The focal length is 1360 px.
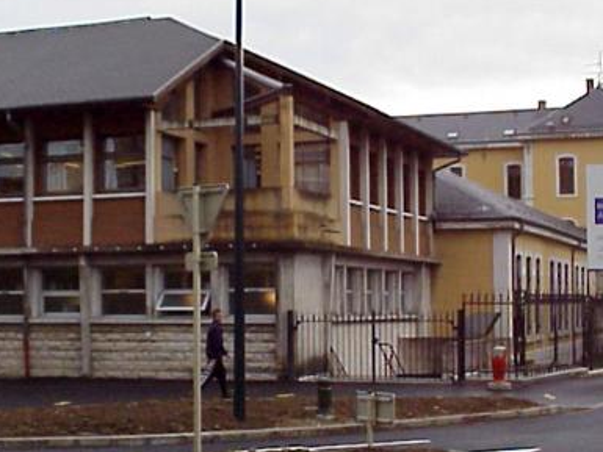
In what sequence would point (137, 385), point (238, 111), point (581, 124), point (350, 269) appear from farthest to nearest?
1. point (581, 124)
2. point (350, 269)
3. point (137, 385)
4. point (238, 111)

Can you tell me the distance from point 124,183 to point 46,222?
92.6 inches

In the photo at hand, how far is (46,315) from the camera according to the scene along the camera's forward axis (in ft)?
112

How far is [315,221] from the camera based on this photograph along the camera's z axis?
33.5m

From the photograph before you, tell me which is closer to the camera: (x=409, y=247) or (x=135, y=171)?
(x=135, y=171)

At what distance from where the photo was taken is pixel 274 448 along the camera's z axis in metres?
19.6

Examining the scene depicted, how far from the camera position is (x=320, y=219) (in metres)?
33.9

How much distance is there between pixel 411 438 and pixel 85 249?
47.4 ft

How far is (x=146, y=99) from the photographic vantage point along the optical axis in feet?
103

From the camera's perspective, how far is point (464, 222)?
46.3 m

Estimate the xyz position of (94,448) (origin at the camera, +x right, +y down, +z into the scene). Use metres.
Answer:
(-2.98, 3.21, 19.55)

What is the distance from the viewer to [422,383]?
30672 mm

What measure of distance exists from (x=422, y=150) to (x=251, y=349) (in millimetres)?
15574

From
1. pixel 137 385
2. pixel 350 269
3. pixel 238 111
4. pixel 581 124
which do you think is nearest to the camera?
pixel 238 111

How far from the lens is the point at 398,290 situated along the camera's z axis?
42433 mm

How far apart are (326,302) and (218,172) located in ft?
14.7

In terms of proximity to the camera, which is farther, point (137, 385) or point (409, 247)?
point (409, 247)

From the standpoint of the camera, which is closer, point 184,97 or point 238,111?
point 238,111

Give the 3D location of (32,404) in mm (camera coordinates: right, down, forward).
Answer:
(-5286, 3503, 26567)

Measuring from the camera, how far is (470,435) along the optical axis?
69.4 ft

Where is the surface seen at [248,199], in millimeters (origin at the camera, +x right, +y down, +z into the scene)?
(-1271, -634, 32496)

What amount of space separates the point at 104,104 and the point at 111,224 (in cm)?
308

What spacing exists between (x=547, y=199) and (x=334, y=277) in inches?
1734
